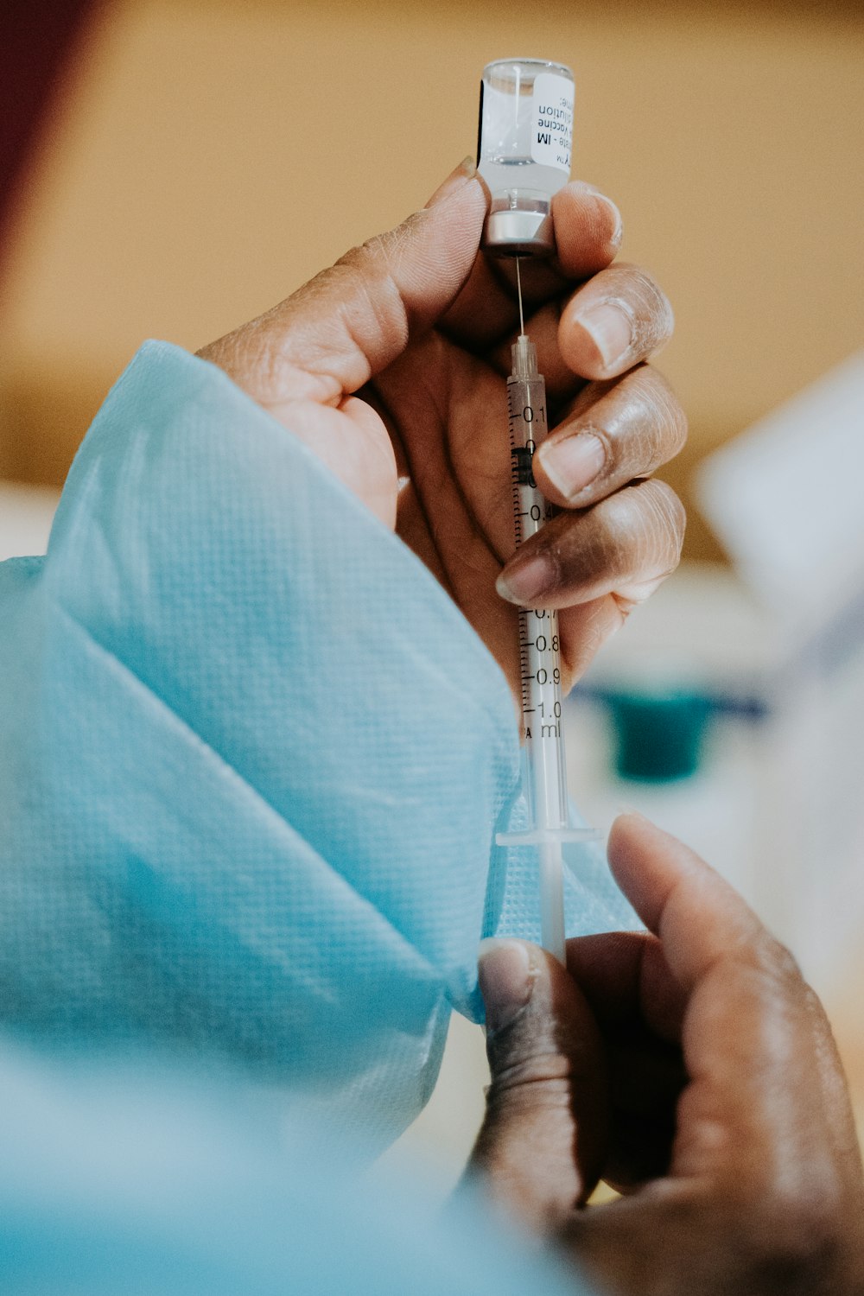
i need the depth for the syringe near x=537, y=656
22.3 centimetres

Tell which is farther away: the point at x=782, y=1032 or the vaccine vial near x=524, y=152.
the vaccine vial near x=524, y=152

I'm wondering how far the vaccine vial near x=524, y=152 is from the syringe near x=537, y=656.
8.7 centimetres

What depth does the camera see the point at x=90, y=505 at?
18.6 centimetres

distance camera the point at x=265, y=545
18.0 centimetres

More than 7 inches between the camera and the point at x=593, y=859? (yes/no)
yes

